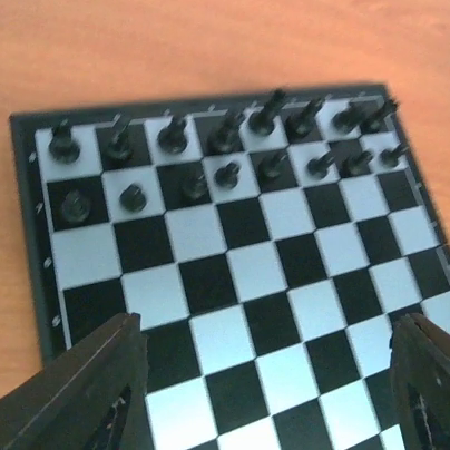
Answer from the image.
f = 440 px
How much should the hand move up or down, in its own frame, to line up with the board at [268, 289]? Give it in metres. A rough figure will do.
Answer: down: 0.10
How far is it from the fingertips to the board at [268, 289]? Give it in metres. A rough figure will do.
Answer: 0.18
